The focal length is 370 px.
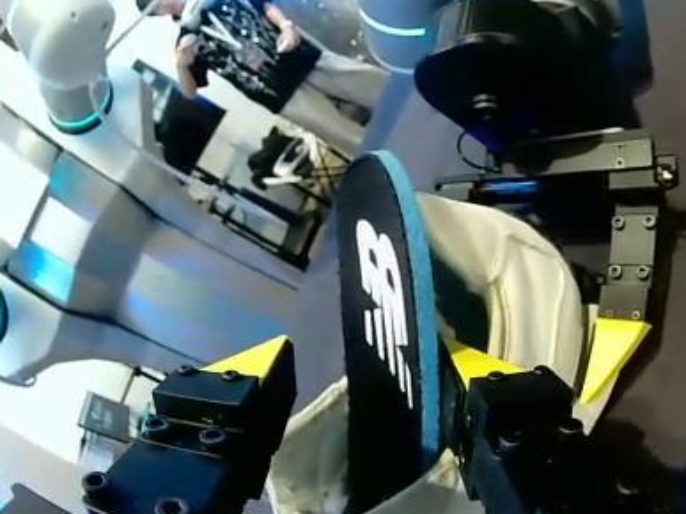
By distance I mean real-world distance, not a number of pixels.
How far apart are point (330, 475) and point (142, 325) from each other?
63.8 centimetres

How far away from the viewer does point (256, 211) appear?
101.38 inches

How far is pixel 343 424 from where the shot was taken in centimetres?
14.7

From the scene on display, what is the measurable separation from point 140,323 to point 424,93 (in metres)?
0.690

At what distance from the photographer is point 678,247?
12.5 cm

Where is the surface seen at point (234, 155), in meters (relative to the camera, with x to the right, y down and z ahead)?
(-0.824, -0.748, 2.658)

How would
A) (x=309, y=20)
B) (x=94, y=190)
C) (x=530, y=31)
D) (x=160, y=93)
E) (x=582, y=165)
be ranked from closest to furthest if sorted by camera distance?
1. (x=530, y=31)
2. (x=582, y=165)
3. (x=94, y=190)
4. (x=309, y=20)
5. (x=160, y=93)

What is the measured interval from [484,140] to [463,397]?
128 mm

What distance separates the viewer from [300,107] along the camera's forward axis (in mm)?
1523

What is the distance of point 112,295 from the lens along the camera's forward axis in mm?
580

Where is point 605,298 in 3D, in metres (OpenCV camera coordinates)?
(0.098, 0.019, 0.115)

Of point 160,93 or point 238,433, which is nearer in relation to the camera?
point 238,433

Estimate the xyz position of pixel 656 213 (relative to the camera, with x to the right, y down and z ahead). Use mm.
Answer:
(123, -12, 108)

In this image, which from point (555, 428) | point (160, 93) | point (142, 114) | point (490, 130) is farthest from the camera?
point (160, 93)

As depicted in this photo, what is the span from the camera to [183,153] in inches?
91.13

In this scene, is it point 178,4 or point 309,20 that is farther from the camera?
point 309,20

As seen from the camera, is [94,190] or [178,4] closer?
[94,190]

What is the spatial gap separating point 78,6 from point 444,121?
408 mm

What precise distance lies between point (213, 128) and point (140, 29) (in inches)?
40.65

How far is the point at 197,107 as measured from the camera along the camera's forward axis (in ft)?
7.734

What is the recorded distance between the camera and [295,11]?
1.990 meters

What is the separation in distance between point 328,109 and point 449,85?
1569mm

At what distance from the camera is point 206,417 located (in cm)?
7.9
